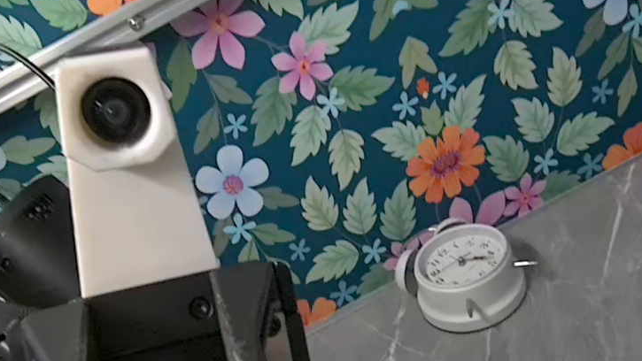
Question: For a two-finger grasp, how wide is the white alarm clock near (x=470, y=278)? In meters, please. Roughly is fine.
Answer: I'd say 0.12 m.

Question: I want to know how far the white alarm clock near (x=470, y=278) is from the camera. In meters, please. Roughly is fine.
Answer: About 0.62 m.

